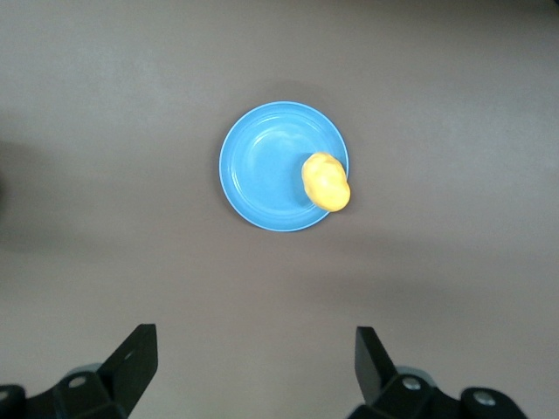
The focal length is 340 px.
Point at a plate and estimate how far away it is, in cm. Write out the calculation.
Pixel: (267, 171)
Opposite edges: (253, 223), (310, 106)
Span in pixels = √((310 - 253)² + (223 - 106)²) = 130 px
Physical span ≈ 20.1 cm
Depth = focal length · physical span / span in pixels = 340 · 20.1 / 130 = 52.6 cm
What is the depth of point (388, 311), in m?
0.588
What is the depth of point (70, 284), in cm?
56.4
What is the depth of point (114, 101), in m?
0.519
